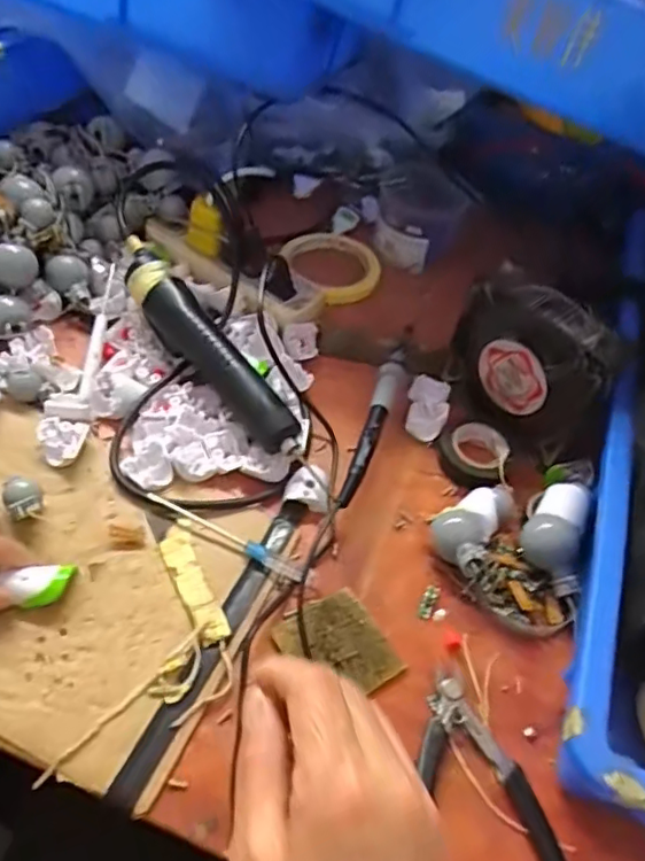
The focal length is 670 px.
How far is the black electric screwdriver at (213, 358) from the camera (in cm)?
52.3
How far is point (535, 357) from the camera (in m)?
0.49
